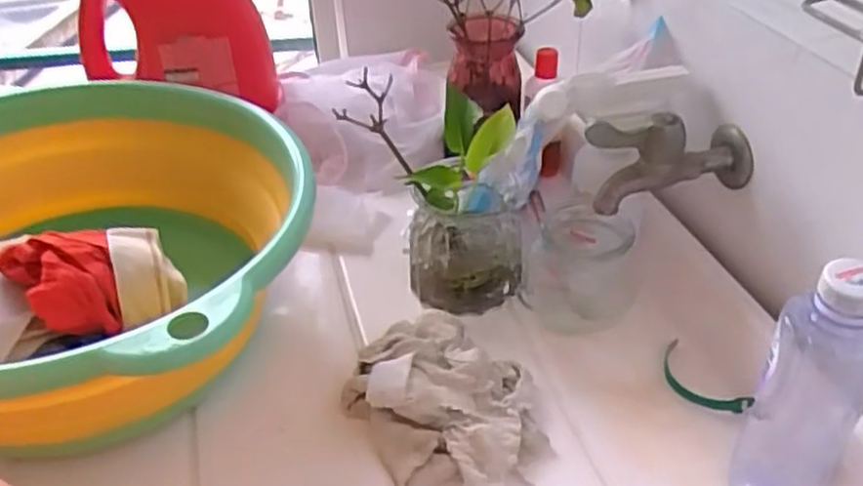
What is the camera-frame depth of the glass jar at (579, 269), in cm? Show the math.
Edges: (578, 204), (578, 333)
Actual span across the line of sight ~ 10.4 cm
Apparent span = 333 - 204 = 129 px
Focal length ~ 760 px
Depth = focal length * actual span / apparent span = 760 * 10.4 / 129 = 61.3 cm
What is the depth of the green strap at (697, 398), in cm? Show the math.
Edges: (664, 352), (743, 412)
Actual span across the line of sight ~ 7.5 cm
Apparent span = sqrt((743 - 664)**2 + (412 - 352)**2) = 99 px
Depth = focal length * actual span / apparent span = 760 * 7.5 / 99 = 57.6 cm
